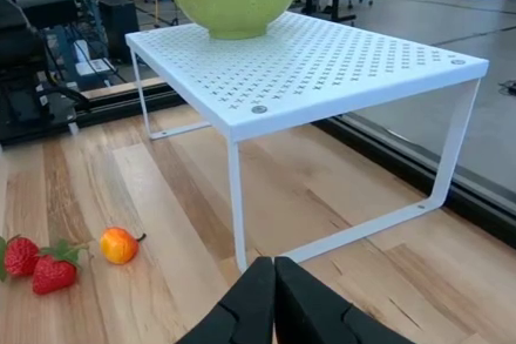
To get the strawberry at (14, 256) out of the picture by the longest sideways route, do I slide it right or left?
=> Right.
If the strawberry at (14, 256) were dragged vertically to the bottom of the photo, would the bottom-left quarter contain it?
=> Yes.
